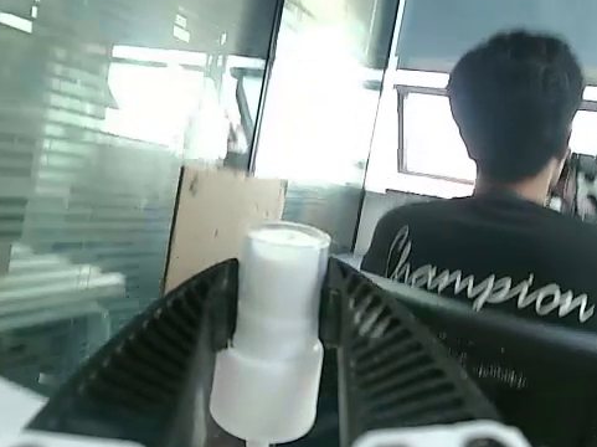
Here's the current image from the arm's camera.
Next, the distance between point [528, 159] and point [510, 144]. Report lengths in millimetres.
29
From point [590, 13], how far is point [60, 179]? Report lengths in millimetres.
1836
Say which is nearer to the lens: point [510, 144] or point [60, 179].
point [510, 144]
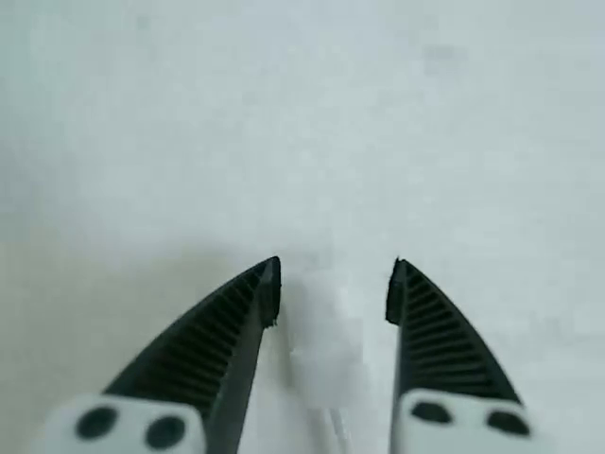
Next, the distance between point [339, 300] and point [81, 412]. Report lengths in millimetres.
114
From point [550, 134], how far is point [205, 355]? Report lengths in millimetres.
201
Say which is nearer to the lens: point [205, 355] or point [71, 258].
point [205, 355]
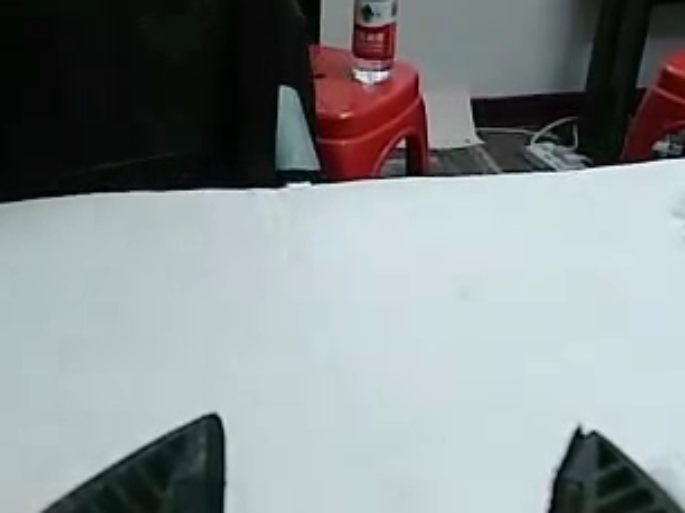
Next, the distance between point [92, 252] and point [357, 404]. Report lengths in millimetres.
170
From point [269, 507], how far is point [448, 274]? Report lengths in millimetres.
176
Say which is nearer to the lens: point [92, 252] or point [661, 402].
point [661, 402]
